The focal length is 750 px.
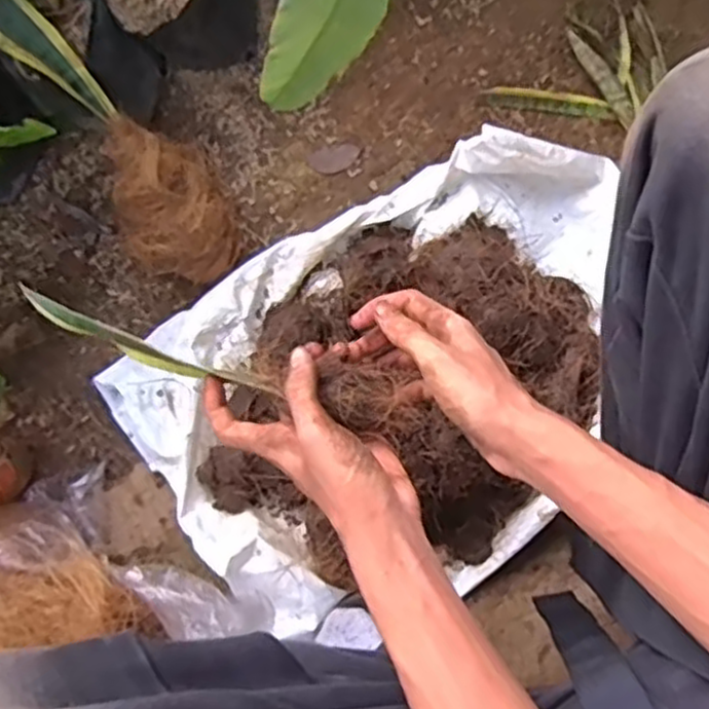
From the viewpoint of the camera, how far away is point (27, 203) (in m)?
0.744

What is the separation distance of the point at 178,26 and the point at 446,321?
0.386 m

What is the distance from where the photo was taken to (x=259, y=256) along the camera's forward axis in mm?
695

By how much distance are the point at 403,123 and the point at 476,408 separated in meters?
0.399

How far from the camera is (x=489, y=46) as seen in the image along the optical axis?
0.732 m

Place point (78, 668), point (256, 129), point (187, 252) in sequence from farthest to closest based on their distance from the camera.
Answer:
point (256, 129) > point (187, 252) > point (78, 668)

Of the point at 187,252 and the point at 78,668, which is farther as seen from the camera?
the point at 187,252

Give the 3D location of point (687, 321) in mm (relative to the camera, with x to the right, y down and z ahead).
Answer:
(161, -17, 349)

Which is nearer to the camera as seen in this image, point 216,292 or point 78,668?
point 78,668

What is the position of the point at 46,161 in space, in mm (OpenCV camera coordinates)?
(-289, -184, 738)

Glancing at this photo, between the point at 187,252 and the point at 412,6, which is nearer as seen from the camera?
the point at 187,252

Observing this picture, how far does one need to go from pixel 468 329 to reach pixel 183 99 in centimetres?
43.5

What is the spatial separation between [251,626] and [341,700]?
256 mm

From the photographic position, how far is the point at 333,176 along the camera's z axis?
72.7cm

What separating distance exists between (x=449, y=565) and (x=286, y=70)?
42.7 centimetres

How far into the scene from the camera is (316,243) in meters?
0.693

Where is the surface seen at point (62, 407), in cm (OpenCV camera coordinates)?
(-26.1, 4.6, 70.9)

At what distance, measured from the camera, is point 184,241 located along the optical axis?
0.661m

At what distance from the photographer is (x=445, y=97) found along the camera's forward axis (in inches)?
28.59

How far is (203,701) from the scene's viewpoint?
0.339 m

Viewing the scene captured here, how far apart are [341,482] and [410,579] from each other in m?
0.064

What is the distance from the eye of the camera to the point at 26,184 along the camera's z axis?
0.745 m

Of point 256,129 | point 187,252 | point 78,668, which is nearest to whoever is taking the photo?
point 78,668
